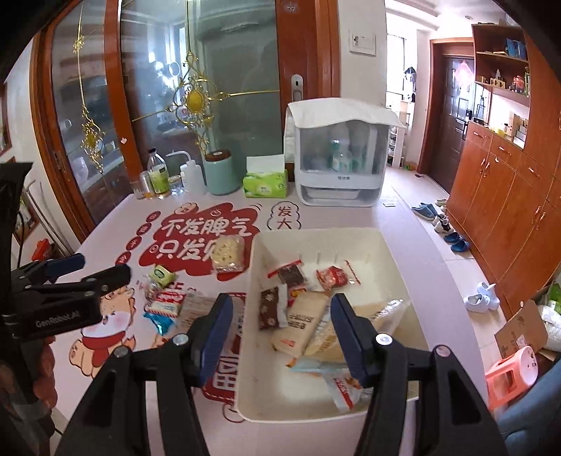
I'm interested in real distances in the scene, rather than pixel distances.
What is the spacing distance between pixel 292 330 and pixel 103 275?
0.869ft

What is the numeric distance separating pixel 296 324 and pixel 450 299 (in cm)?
34.2

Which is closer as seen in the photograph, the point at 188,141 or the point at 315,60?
the point at 315,60

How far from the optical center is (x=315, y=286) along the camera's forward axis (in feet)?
1.311

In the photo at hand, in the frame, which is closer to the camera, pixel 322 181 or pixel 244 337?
pixel 244 337

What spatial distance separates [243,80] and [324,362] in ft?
2.507

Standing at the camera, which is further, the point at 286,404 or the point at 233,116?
the point at 233,116

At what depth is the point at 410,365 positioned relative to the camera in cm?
6.4

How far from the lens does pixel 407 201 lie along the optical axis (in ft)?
6.555

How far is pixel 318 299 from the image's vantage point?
13.42 inches

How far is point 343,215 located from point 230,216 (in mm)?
321

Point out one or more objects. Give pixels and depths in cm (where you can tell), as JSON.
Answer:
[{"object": "white covered appliance", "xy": [338, 161], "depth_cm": 52.3}, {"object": "white bin", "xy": [392, 267], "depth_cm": 32.7}, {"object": "teal canister", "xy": [219, 173], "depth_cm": 64.3}, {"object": "brown packet", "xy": [303, 321], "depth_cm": 31.7}, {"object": "pink stool", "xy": [512, 368]}, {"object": "green tissue box", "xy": [264, 184], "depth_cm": 63.1}]

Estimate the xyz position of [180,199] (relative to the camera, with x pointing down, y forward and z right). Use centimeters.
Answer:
(-15.1, 70.0, -36.1)

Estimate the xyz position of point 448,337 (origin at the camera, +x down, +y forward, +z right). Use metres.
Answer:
(0.182, 0.281, 0.316)

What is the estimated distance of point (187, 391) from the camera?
0.176 feet

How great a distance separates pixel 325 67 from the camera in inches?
18.72

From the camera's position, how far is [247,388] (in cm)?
22.2

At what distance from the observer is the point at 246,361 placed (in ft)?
0.781
